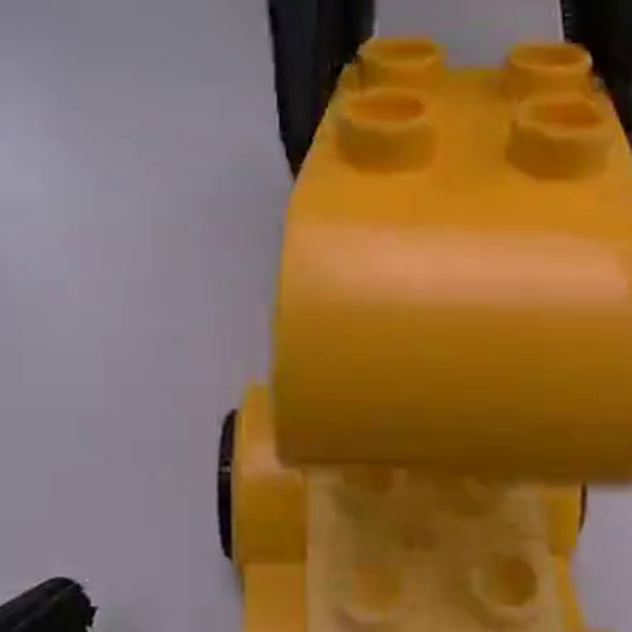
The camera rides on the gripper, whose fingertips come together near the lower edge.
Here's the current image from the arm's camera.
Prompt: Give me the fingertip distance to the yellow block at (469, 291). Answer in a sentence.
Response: The Euclidean distance from the gripper fingertips to the yellow block at (469, 291) is 5.7 centimetres.

